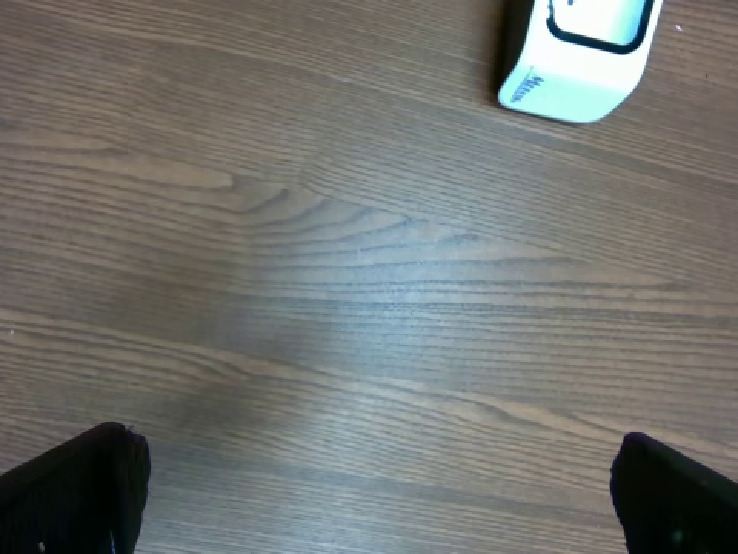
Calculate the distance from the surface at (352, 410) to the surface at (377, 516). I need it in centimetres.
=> 7.9
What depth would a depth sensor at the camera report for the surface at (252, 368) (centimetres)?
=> 35.1
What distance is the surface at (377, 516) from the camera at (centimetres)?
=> 36.0
